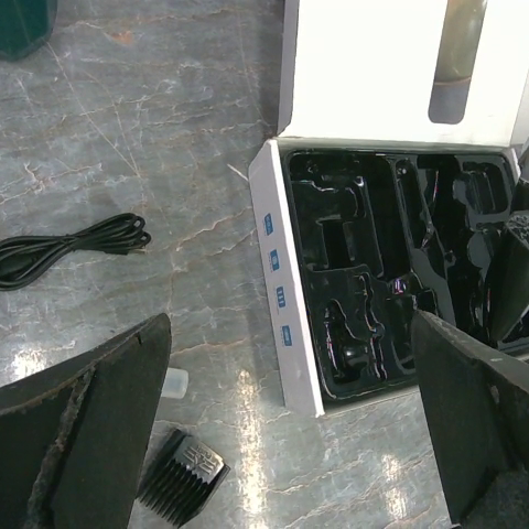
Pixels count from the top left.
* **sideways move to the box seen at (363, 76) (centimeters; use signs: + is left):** -5.5
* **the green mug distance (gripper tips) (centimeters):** 28.0
